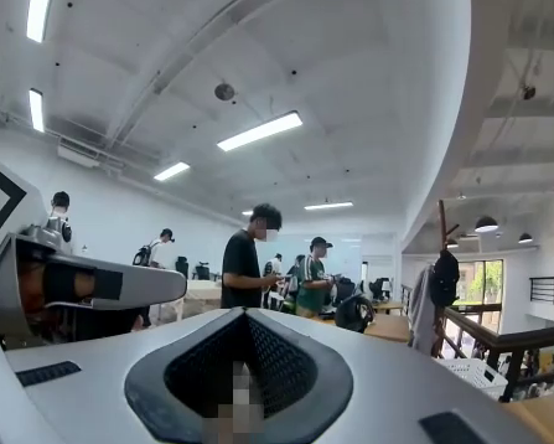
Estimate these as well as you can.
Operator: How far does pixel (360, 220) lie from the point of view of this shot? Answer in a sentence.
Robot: The distance between the lens and pixel (360, 220) is 17.6 feet.
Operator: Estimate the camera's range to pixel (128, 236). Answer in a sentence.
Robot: Along the camera's viewing axis, pixel (128, 236) is 11.6 feet out.
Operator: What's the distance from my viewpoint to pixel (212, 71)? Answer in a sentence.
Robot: Pixel (212, 71) is at a depth of 6.2 feet.
